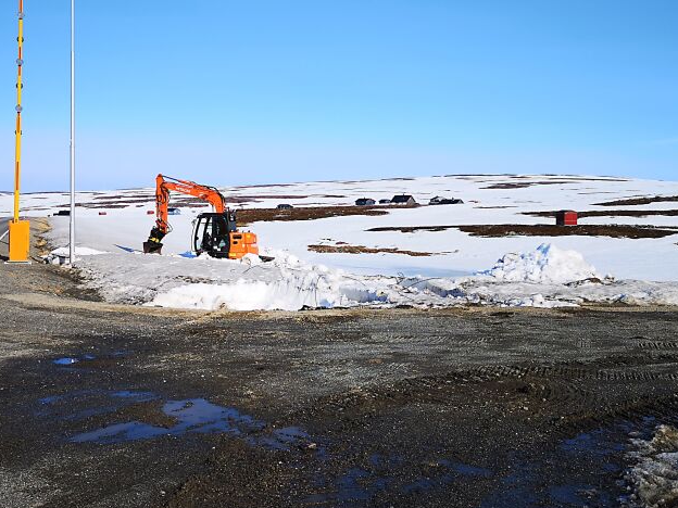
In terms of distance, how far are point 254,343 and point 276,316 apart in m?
3.11

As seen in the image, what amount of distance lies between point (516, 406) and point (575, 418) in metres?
0.60

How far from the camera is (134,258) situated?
949 inches

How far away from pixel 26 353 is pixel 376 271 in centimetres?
1604

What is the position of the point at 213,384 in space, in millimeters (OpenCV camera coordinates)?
(-1425, 1482, 8553)

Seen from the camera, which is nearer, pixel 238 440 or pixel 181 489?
pixel 181 489

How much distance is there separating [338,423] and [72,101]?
20.5 meters

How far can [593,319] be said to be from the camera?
13.8 metres

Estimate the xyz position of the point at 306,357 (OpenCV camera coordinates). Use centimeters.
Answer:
(-43, 138, 1010)

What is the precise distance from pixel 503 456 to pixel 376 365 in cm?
353

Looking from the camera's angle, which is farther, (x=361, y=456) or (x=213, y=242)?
(x=213, y=242)

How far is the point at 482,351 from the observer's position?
10.6 meters

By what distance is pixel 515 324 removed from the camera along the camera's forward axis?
1318cm

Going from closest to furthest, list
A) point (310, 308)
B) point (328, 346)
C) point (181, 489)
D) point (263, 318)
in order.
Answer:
point (181, 489)
point (328, 346)
point (263, 318)
point (310, 308)

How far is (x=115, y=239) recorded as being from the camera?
39.9 meters

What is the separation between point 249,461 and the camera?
234 inches

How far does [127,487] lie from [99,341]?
6.40 m

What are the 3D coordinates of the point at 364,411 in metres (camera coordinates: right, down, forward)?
(0.25, 1.55, 7.45)

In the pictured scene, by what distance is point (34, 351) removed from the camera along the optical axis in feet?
34.3

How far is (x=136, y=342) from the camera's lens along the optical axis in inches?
443

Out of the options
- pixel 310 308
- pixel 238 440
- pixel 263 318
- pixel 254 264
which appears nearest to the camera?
pixel 238 440

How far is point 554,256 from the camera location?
21.4 meters
